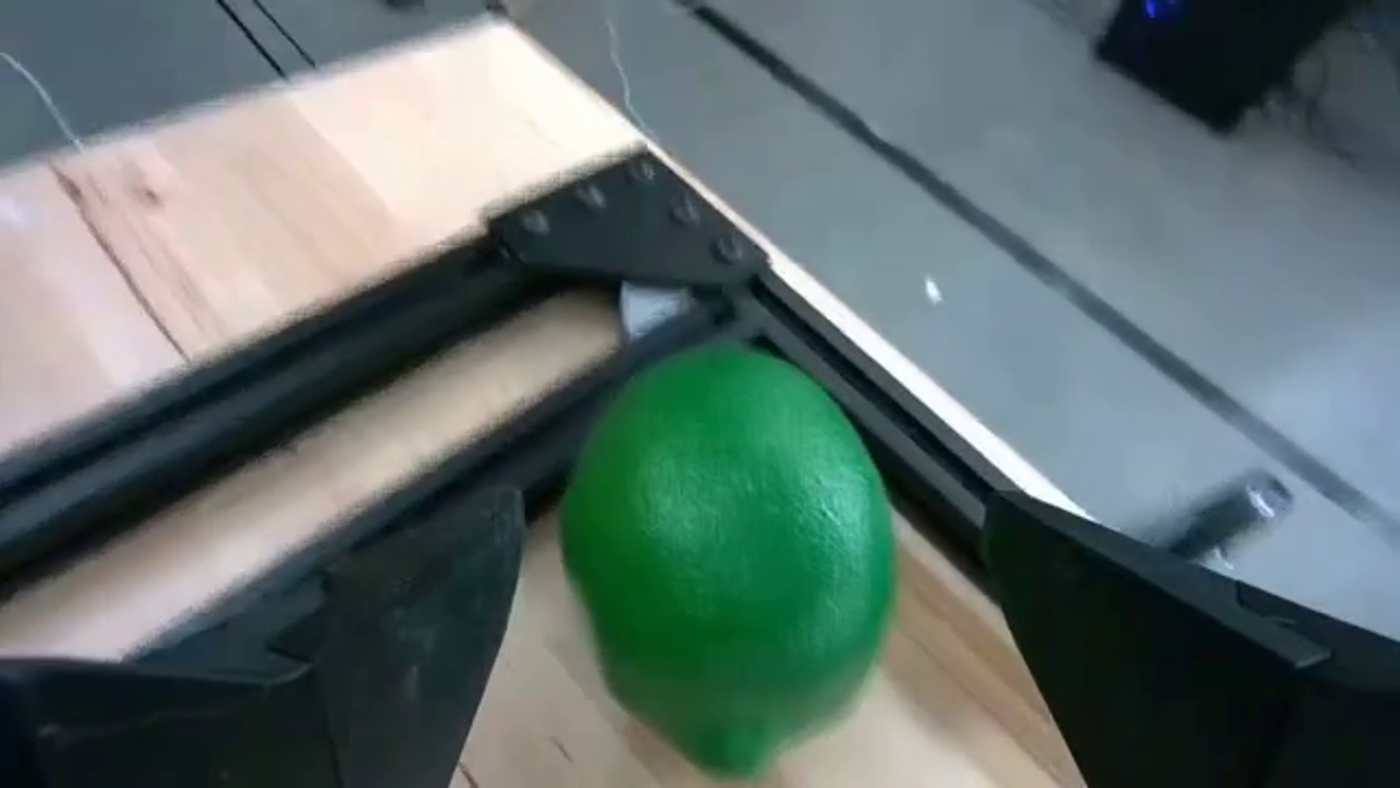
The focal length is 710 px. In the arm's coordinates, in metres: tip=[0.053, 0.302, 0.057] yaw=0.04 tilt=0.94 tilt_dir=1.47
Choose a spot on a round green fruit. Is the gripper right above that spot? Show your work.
Round green fruit: pixel (733, 557)
Spot straight below the gripper: (746, 558)
Gap right in the picture ≈ -0.002 m
Gap up in the picture ≈ 0.000 m
Picture right, in the arm's axes = (cos(yaw), sin(yaw)) = (cos(0.04), sin(0.04)) = (0.999, 0.040)
Picture up, in the arm's axes = (-sin(yaw), cos(yaw)) = (-0.040, 0.999)
Move = gap right × picture right + gap up × picture up = -0.002 × (0.999, 0.040) + 0.000 × (-0.040, 0.999) = (-0.002, 0.000) m
New position = tip + move = (0.053, 0.302) + (-0.002, 0.000) = (0.051, 0.302) m
Distance to move = √((-0.002)² + 0.000²) = 0.002 m
Lined up (within 0.02 m)? 0.002 < 0.02, so yes
